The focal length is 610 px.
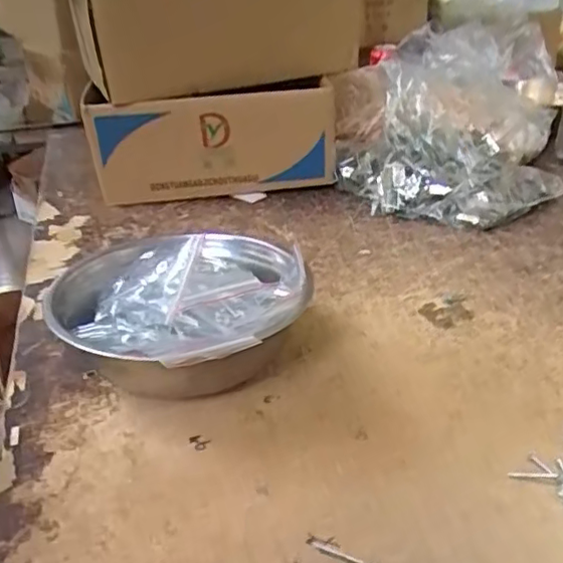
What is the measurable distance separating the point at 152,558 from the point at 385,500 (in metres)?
0.141

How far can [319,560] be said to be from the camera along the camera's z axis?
1.103ft

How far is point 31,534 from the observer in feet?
1.175

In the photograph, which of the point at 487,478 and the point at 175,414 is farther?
the point at 175,414

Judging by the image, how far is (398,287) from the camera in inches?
24.01

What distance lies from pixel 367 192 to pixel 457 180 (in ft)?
0.412

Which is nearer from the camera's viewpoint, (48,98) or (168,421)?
(168,421)

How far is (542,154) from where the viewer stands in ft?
3.278

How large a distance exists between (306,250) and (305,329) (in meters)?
0.197

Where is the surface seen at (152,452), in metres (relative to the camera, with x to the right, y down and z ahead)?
(-0.087, 0.116, 0.411)

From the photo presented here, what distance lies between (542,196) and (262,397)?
0.513 metres

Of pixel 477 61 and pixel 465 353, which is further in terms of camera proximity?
pixel 477 61

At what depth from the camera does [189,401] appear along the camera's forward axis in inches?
17.77

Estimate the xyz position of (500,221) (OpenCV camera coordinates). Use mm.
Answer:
(261, -71, 725)

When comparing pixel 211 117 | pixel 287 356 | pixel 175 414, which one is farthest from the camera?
pixel 211 117

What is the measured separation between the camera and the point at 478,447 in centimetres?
41.1

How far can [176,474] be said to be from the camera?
0.391 m

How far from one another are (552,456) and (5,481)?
0.357 m

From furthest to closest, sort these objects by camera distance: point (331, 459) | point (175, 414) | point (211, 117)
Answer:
point (211, 117)
point (175, 414)
point (331, 459)

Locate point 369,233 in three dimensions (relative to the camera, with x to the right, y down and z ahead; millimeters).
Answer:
(106, -57, 736)

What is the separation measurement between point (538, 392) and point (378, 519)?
0.594 ft

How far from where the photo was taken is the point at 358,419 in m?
0.437

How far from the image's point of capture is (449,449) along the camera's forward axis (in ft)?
1.341
